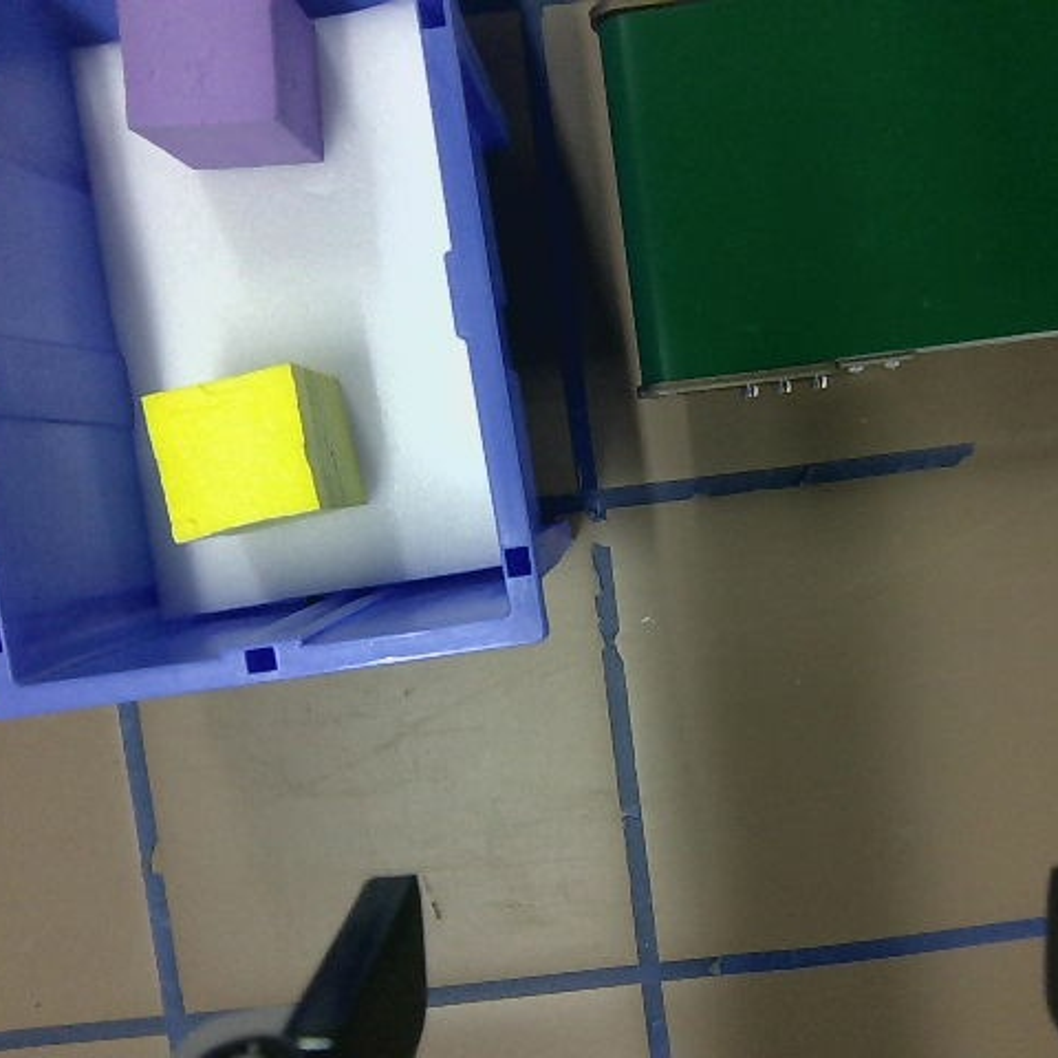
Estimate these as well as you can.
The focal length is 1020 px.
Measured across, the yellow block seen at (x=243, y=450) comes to 80mm.
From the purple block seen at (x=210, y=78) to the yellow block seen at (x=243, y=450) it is 146mm.
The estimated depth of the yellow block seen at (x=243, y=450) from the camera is 400mm.
